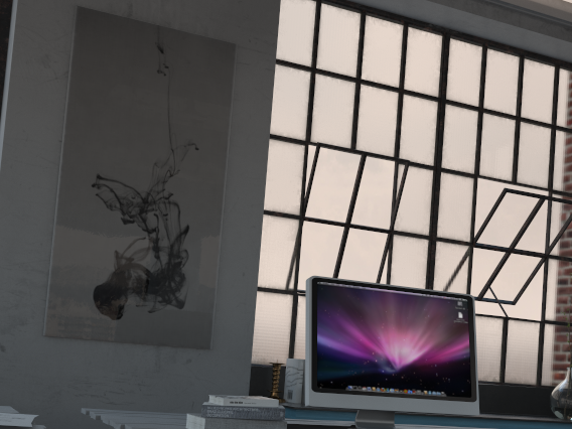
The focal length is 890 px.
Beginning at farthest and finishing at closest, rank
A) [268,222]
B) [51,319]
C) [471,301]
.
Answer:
[268,222], [51,319], [471,301]

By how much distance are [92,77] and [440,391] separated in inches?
95.6

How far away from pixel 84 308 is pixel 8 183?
69cm

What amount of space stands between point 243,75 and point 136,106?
24.8 inches

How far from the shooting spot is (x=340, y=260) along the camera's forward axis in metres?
5.47

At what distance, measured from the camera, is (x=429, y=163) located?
5.74 m

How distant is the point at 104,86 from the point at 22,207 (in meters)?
0.74

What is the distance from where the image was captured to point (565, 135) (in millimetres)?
6209

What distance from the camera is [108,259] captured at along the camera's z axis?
14.8ft

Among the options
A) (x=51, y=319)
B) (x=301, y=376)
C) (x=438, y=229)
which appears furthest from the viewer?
(x=438, y=229)

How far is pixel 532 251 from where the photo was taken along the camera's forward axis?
19.6 feet

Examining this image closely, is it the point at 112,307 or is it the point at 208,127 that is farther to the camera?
the point at 208,127

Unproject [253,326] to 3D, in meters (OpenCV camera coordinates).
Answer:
(-0.18, 0.60, 4.79)

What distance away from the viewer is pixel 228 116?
4865mm

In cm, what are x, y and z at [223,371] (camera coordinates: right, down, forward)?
(-33, 83, 469)

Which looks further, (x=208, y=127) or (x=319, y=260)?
(x=319, y=260)

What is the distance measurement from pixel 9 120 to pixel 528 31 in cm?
327

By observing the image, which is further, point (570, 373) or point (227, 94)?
point (570, 373)

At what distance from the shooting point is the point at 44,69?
4537 mm

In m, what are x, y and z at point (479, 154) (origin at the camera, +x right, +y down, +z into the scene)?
(1.28, -0.39, 5.89)

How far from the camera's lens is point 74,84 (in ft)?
15.0

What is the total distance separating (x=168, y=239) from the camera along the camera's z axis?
183 inches

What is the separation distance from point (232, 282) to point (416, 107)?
71.4 inches
